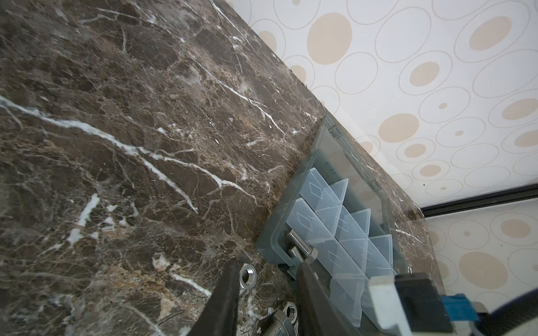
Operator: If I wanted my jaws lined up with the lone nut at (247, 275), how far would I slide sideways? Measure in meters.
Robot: 0.022 m left.
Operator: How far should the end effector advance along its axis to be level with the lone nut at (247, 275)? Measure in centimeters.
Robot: 8.7 cm.
